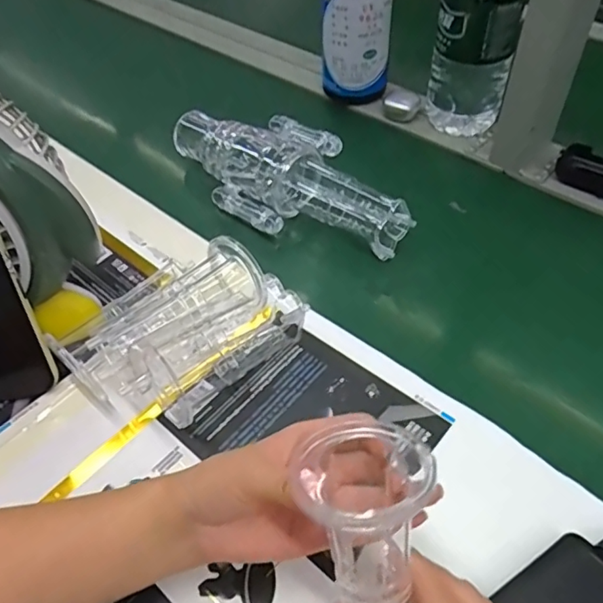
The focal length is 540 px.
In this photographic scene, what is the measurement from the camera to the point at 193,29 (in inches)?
51.13

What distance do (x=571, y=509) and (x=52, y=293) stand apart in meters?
0.430

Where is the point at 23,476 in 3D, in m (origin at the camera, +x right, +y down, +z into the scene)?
(-0.209, 0.132, 0.409)

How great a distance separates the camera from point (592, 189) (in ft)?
1.943

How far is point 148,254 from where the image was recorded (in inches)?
22.20

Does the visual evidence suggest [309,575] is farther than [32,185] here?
No

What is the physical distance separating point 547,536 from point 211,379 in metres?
0.266

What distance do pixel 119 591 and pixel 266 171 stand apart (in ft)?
1.328

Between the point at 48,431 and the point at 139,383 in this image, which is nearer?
the point at 139,383

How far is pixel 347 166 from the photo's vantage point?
71.8 centimetres

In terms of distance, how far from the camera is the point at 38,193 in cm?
41.4

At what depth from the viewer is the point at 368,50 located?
668mm

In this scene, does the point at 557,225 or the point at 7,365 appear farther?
the point at 557,225

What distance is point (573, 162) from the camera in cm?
61.1

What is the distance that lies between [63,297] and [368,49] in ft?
1.521

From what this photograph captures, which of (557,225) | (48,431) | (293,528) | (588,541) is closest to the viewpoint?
(293,528)

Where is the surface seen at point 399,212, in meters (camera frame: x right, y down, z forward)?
(0.096, -0.088, 0.534)

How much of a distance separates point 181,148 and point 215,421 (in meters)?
0.358

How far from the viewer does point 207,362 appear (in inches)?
17.53

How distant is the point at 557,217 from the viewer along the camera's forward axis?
643 millimetres

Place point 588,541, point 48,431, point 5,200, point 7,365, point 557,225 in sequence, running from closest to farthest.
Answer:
point 588,541 → point 5,200 → point 48,431 → point 7,365 → point 557,225

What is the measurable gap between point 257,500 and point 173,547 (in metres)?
0.064

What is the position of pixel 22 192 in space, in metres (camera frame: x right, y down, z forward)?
(-0.210, -0.082, 0.409)
